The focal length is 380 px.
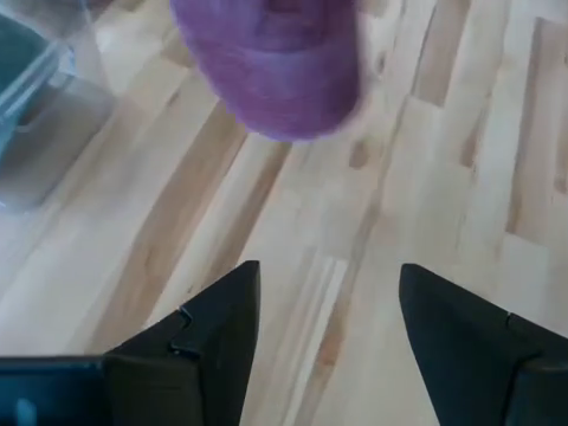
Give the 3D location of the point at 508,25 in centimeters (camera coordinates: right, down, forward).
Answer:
(29.7, -24.8, 48.9)

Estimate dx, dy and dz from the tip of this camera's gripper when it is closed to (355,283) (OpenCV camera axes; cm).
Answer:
(4.6, 4.1, 22.0)

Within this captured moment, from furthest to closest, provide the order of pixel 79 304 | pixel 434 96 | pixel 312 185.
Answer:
pixel 434 96 → pixel 312 185 → pixel 79 304

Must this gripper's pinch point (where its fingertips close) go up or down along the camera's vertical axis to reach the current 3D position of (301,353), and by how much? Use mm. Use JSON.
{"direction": "down", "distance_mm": 91}

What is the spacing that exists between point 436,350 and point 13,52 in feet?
1.258

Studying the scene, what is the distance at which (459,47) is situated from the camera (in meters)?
0.463

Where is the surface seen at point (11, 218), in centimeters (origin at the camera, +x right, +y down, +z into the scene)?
(-22.8, 0.5, 33.0)

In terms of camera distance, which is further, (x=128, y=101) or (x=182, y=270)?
(x=128, y=101)

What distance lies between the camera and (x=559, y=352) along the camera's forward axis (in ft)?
0.192

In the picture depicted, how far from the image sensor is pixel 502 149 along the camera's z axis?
402 millimetres

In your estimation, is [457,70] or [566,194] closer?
[566,194]

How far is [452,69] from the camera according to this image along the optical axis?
17.59 inches

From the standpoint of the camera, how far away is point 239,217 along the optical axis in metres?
0.346

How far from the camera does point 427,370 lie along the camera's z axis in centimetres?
8.8

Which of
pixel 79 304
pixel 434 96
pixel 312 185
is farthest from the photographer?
pixel 434 96

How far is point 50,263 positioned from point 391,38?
43.0 cm

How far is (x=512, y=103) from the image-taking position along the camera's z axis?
1.418 feet

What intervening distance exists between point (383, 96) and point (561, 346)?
394 millimetres

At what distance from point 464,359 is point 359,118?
0.358 m

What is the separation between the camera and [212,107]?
0.394 metres

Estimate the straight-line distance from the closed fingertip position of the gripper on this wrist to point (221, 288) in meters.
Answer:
0.037

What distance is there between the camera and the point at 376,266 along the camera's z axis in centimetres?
33.6

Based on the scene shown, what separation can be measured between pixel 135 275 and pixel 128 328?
0.139 ft

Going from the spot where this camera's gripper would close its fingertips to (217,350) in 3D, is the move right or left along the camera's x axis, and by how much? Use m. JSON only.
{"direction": "left", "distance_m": 0.028}

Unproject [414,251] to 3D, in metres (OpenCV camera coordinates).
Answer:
(0.120, 0.035, 0.345)

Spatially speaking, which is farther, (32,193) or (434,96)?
(434,96)

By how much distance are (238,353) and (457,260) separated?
31.4 cm
